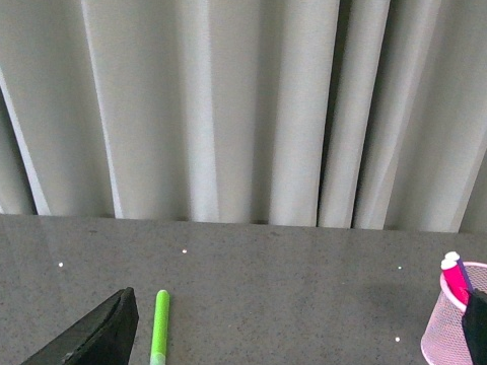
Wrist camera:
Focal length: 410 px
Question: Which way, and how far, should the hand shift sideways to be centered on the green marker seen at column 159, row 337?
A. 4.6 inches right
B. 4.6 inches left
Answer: B

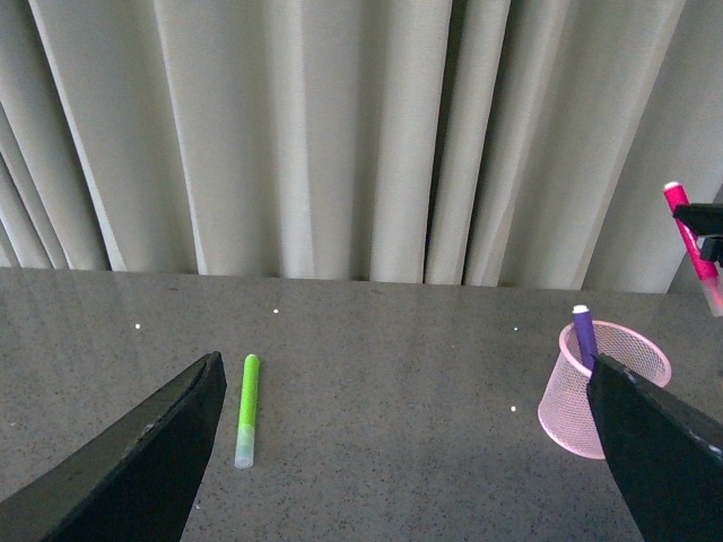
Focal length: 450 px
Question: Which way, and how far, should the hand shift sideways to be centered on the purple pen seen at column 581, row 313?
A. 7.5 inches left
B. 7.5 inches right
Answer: B

